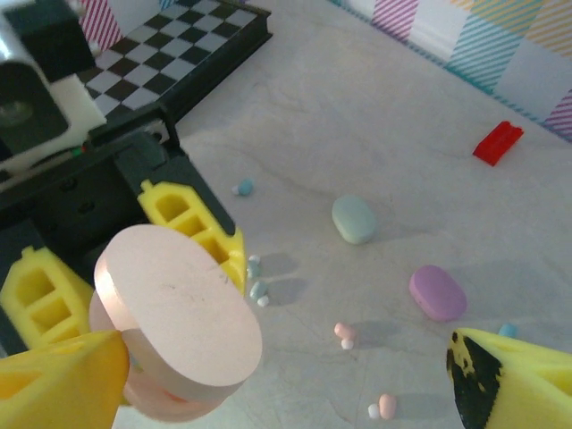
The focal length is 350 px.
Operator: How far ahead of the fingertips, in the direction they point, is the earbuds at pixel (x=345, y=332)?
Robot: 19.6 cm.
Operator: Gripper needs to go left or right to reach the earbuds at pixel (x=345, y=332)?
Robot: Right.
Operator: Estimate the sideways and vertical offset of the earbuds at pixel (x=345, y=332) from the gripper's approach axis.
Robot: 6.1 cm right and 18.7 cm down.
